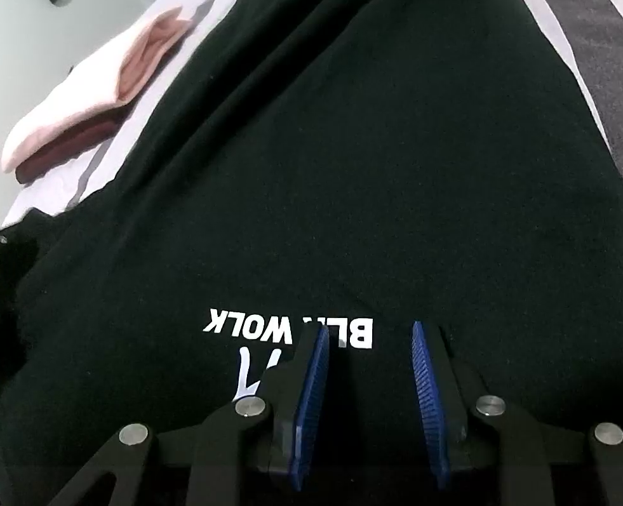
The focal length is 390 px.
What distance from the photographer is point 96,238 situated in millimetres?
203

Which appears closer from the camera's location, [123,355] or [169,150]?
[123,355]

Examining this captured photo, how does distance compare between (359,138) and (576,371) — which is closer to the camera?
(576,371)

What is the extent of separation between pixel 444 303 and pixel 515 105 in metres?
0.079

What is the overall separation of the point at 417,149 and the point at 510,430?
0.333 feet

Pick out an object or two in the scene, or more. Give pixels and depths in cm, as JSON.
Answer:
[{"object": "shirt", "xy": [368, 107], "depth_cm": 15.7}]

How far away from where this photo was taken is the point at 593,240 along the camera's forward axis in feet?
0.291

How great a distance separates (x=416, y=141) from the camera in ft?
0.447

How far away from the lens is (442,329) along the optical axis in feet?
0.336

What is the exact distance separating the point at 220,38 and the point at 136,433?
321 millimetres

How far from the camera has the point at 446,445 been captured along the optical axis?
6.5cm

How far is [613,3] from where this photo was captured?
0.454ft

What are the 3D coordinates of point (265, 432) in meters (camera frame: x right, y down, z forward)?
(-0.010, 0.037, 0.074)

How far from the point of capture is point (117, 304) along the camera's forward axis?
0.164 m

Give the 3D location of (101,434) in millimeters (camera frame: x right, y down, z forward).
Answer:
(-88, 74, 131)

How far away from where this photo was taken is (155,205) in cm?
19.0

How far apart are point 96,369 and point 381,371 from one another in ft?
0.408

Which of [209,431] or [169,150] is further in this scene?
[169,150]
